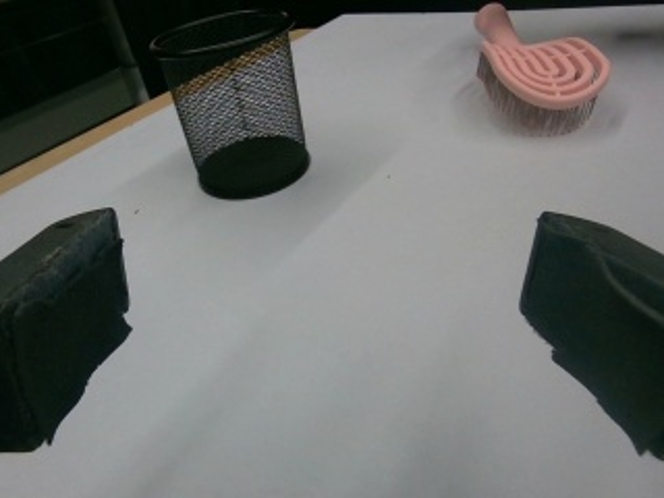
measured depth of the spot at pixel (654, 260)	7.5 cm
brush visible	1
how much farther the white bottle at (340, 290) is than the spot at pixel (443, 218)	can't see any white bottle
